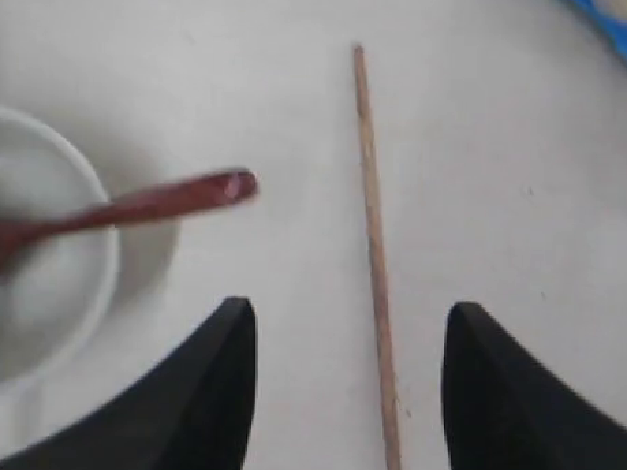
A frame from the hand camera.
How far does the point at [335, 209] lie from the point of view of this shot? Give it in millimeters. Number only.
342

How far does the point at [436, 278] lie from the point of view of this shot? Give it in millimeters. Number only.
344

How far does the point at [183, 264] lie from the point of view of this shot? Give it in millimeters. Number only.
344

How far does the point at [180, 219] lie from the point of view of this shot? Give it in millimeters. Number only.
342

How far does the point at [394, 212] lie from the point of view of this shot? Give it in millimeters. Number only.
342

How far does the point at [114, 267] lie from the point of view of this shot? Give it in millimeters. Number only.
319

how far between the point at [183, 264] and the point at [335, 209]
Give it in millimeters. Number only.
81

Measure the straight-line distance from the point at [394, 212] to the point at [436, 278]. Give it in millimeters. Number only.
40

